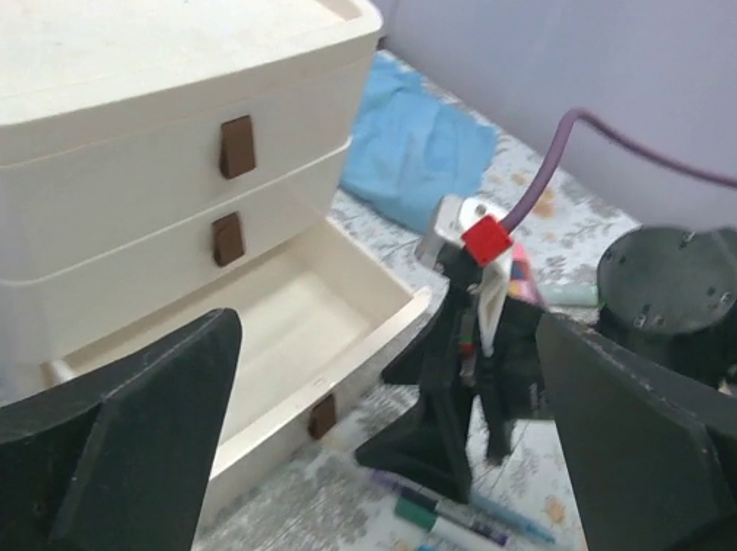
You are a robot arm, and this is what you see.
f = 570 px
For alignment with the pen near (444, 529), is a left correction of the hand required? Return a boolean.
False
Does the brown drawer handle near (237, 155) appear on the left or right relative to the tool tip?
Left
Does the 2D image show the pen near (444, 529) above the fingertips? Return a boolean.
False
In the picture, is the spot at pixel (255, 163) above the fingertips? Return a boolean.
True
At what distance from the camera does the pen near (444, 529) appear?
Around 41.3 cm
